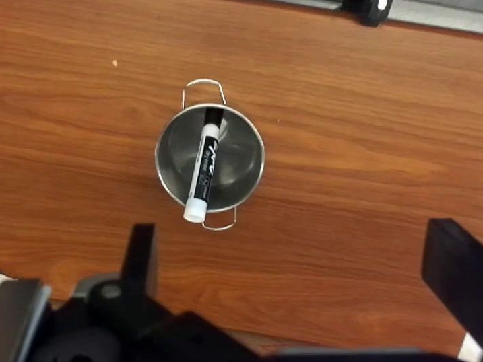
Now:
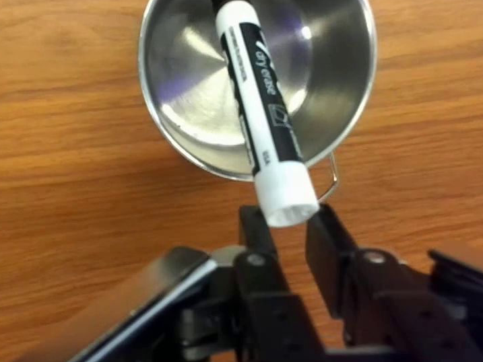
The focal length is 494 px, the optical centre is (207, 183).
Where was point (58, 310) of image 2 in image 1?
[93, 241]
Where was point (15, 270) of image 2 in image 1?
[78, 214]
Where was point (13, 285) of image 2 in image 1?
[74, 221]
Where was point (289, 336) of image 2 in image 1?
on the gripper
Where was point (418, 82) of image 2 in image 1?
[313, 182]
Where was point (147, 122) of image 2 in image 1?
[163, 161]
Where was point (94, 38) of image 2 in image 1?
[148, 114]
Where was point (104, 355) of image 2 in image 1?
on the gripper
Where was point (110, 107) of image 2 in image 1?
[146, 149]
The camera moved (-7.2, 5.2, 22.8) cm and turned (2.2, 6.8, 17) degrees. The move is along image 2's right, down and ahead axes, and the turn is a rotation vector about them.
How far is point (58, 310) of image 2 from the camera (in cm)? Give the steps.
Same point in image 1: (93, 241)
Lens distortion: small
Without the rotation = (93, 241) rotated by (-2.2, -6.8, -17) degrees = (55, 303)
Shift in y = 303 - 310 = -7 px, too small to triangulate
Depth ≈ 27.9 cm
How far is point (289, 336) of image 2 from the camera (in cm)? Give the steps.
Same point in image 1: it moves with the camera, so can't triangulate
Depth ≈ 9.3 cm
